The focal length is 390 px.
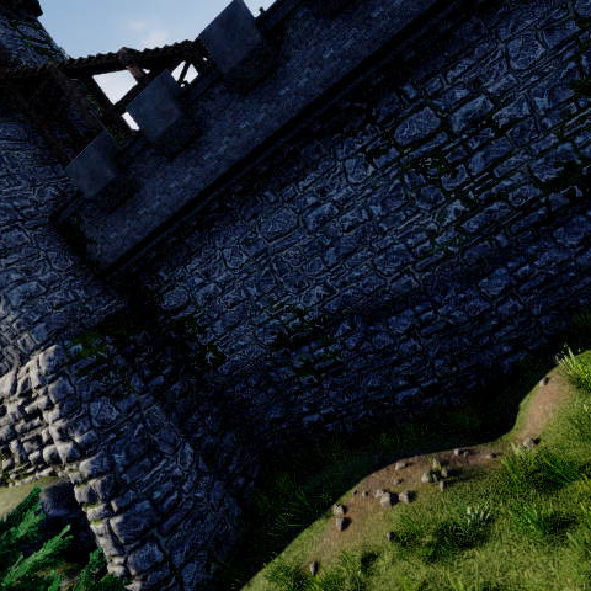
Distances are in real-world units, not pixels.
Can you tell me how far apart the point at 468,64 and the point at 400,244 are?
5106 millimetres

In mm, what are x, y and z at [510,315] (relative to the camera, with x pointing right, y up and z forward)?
(6149, -538, 11217)

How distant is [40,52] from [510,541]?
922 inches

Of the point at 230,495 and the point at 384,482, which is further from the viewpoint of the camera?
the point at 230,495

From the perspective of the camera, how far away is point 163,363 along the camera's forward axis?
14.4 metres

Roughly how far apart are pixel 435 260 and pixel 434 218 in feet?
4.26

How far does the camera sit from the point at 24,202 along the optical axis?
43.7 ft

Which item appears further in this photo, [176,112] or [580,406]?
[176,112]

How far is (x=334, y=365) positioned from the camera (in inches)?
527

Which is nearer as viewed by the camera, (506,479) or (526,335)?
(506,479)

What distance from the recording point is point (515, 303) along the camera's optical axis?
11101 millimetres

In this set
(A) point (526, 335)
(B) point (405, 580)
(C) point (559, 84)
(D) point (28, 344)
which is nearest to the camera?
(B) point (405, 580)

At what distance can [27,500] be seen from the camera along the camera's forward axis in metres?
6.01

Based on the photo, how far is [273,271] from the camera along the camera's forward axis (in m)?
13.2

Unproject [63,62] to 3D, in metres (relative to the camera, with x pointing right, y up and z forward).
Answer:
(-8.13, 8.22, 13.38)

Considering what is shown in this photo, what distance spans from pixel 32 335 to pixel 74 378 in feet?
6.77

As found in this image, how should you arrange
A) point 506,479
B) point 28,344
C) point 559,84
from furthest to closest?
point 28,344
point 559,84
point 506,479

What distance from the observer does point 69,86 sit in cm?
1363

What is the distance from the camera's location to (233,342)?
14.7m

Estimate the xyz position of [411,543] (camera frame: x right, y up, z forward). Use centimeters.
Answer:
(222, -467, 784)

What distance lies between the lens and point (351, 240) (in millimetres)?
12226

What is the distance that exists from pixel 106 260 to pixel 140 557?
8.95 metres

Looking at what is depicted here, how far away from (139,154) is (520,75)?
36.1ft
